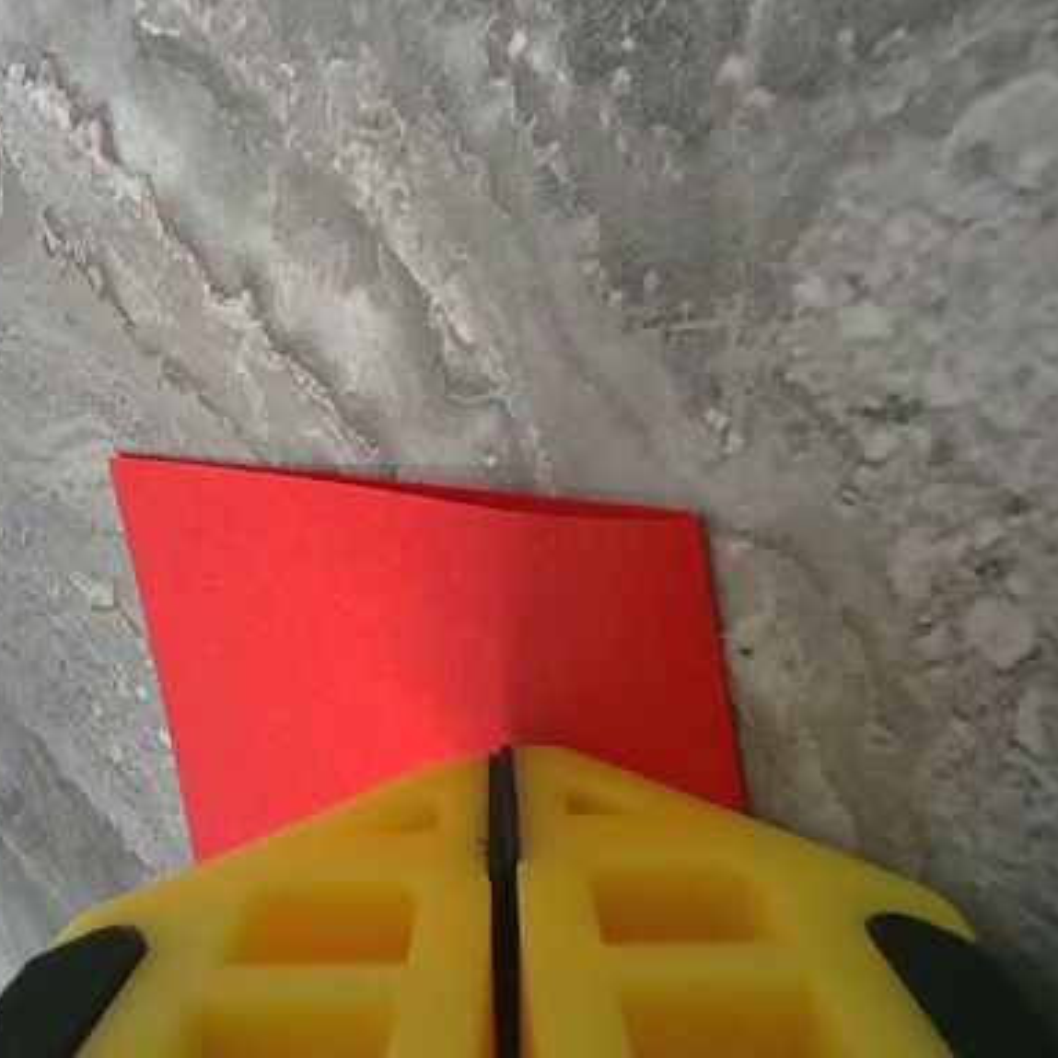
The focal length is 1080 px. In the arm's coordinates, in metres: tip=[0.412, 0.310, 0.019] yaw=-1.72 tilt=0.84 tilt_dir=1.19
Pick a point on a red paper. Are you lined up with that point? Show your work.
Red paper: pixel (357, 631)
Going straight down, the gripper lands at: (531, 788)
Error right in the image: about -0.022 m
Error up in the image: about 0.009 m
Image right, in the arm's axes = (cos(yaw), sin(yaw)) = (cos(-1.72), sin(-1.72)) = (-0.149, -0.989)
Image up, in the arm's axes = (-sin(yaw), cos(yaw)) = (0.989, -0.149)
Move = error right * image right + error up * image up = -0.022 * (-0.149, -0.989) + 0.009 * (0.989, -0.149) = (0.012, 0.020) m
Target = tip + move = (0.412, 0.310) + (0.012, 0.020) = (0.424, 0.330) m
Length of the move = sqrt(0.012^2 + 0.020^2) = 0.023 m
Lined up (within 0.02 m)? 0.023 >= 0.02, so no
